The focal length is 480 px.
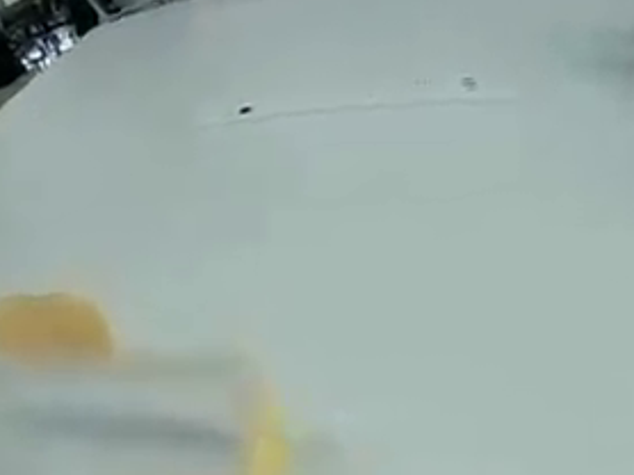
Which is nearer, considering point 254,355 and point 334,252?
point 254,355

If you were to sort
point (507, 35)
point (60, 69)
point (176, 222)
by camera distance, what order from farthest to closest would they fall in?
1. point (60, 69)
2. point (507, 35)
3. point (176, 222)

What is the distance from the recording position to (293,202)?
317mm

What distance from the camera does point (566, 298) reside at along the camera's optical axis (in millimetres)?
229

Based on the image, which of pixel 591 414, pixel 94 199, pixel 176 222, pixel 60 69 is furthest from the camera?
pixel 60 69

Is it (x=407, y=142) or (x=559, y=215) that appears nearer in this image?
(x=559, y=215)

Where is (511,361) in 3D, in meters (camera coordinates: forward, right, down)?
(0.209, 0.095, 0.055)

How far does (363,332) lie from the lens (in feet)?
0.772

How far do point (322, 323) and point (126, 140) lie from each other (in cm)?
30.2

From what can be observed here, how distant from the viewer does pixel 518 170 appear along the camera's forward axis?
0.307m

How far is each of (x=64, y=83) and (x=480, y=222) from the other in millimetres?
644

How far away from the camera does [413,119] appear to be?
0.368 meters

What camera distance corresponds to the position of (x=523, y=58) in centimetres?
42.7

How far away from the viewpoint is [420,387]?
20.8 centimetres

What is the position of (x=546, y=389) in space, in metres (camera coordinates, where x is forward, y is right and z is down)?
(0.196, 0.109, 0.065)

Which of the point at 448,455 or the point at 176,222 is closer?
the point at 448,455

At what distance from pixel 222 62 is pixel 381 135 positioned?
10.55 inches

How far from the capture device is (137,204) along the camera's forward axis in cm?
34.9

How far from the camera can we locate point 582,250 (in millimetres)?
249

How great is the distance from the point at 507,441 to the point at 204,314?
17.2 centimetres

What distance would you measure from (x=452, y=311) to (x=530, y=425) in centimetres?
7.1

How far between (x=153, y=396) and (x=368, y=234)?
0.498ft

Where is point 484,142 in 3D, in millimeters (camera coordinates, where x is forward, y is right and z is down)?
(334, 125, -69)
